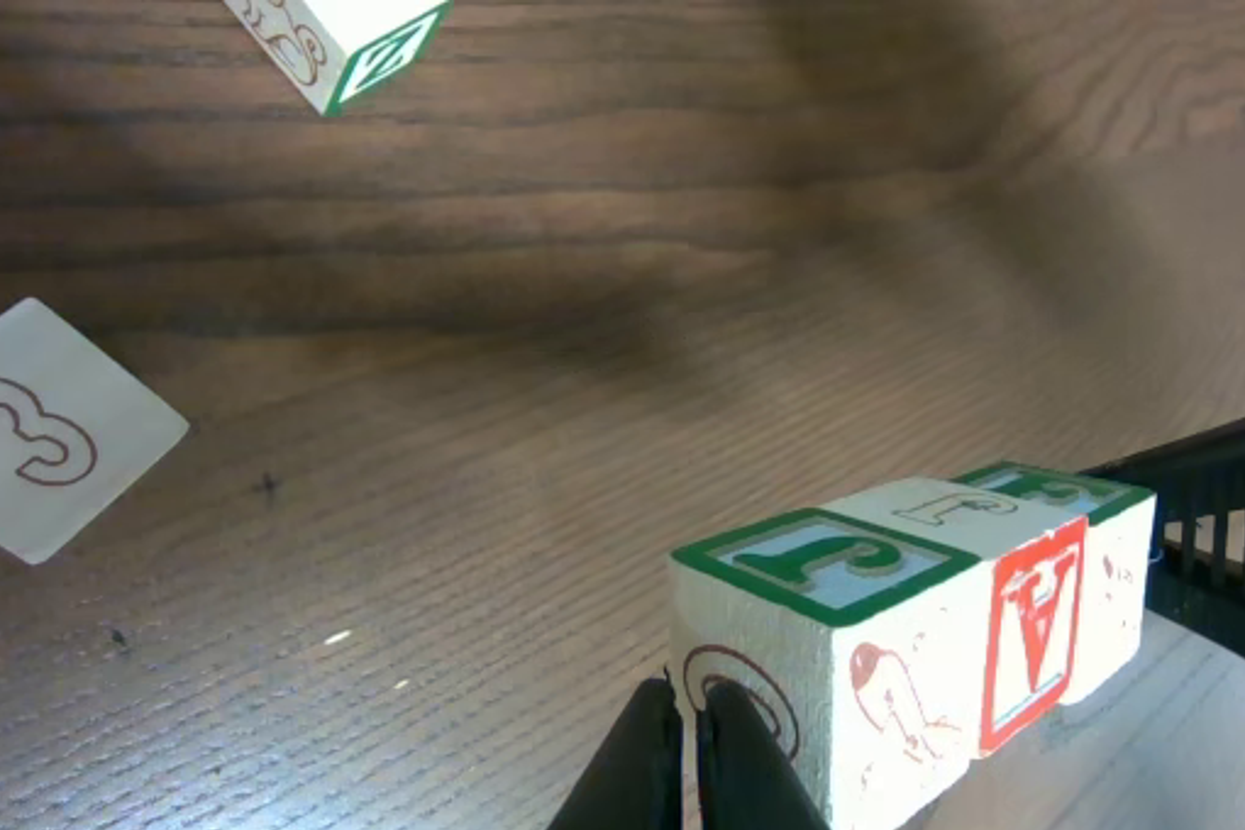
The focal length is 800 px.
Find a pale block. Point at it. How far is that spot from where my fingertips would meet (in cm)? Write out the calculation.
Where the fingertips would meet: at (687, 721), depth ~ 9.5 cm
Pale block: at (880, 609), depth ~ 8.9 cm
Forward = object depth - fingertip depth = 8.9 - 9.5 = -0.6 cm
Right of the fingertips ~ 2.2 cm
Down from the fingertips ~ -1.5 cm
Total distance = sqrt(forward**2 + right**2 + down**2) = sqrt((-0.6)**2 + 2.2**2 + (-1.5)**2) = 2.7 cm
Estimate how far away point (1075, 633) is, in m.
0.125
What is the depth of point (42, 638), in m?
0.141
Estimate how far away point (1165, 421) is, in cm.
41.3
